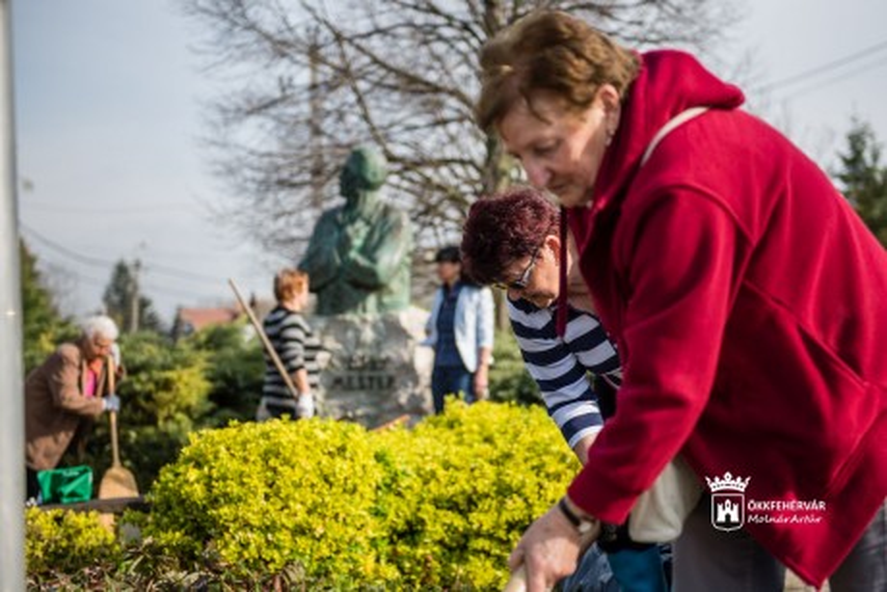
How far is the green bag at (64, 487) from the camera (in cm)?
710.5
